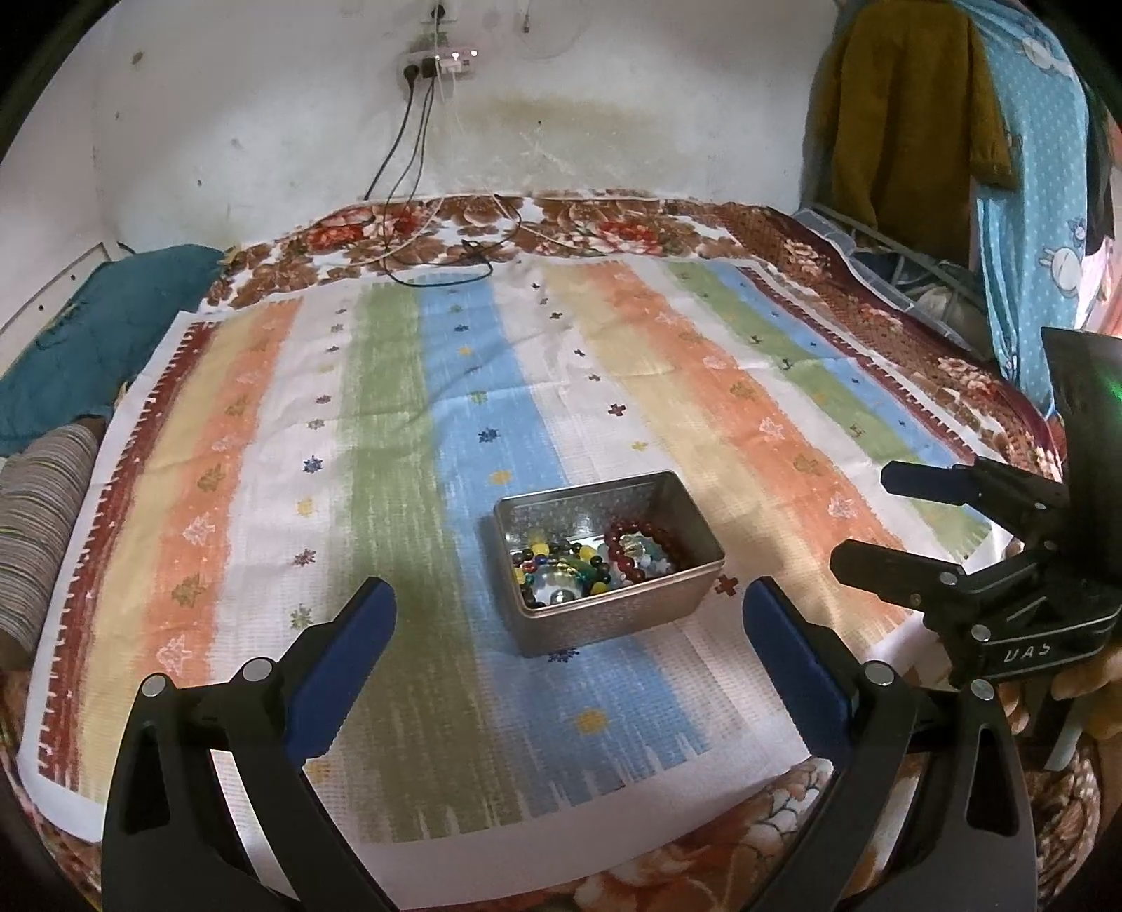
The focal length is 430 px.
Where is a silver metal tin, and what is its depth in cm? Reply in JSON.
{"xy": [617, 619], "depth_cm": 26.7}
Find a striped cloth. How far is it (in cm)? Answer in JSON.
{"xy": [436, 434], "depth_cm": 42.4}
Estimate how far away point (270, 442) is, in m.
0.387
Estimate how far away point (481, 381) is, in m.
0.486
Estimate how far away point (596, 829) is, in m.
0.179
